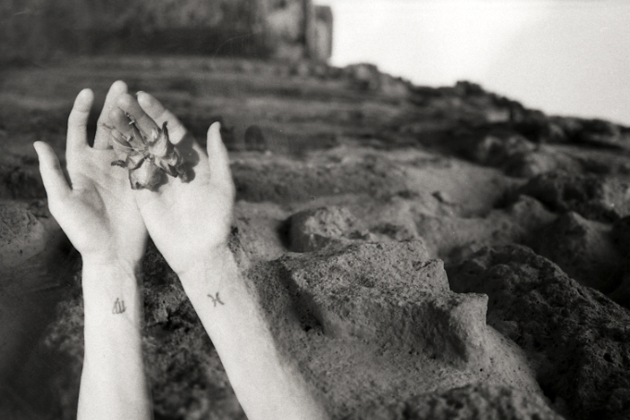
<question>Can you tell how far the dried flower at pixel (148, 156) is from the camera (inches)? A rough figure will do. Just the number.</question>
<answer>34</answer>
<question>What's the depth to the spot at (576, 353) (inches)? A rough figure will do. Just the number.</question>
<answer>34</answer>
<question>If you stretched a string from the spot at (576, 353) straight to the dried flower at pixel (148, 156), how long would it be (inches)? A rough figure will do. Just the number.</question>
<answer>17</answer>
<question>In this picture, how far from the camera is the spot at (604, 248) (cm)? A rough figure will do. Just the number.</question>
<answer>110</answer>
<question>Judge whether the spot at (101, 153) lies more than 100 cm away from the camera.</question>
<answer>No.</answer>
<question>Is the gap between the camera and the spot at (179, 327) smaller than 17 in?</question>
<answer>No.</answer>
